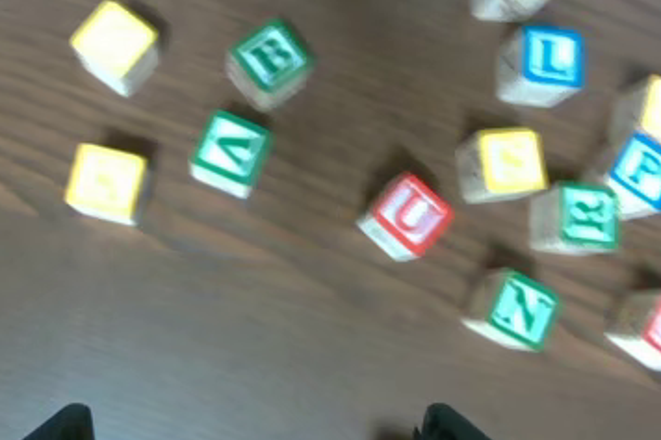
Q1. If a loop walks image rows from top to bottom, which of the cube @ x=405, y=220 or the blue-lettered block @ x=541, y=58 does it hit first?
A1. the blue-lettered block

Q2. In 'from the camera, the cube @ x=405, y=220 is on the ___ of the blue-lettered block @ x=541, y=58', which option is correct, left or right?
A2. left

Q3. If the wrist camera rolled 180 degrees about its lens axis, on which side of the blue-lettered block @ x=541, y=58 would the cube @ x=405, y=220 appear, right or left?
A3. right

Q4. Scanning the photo from top to bottom, do you reach the blue-lettered block @ x=541, y=58 before the cube @ x=405, y=220?
A4. yes

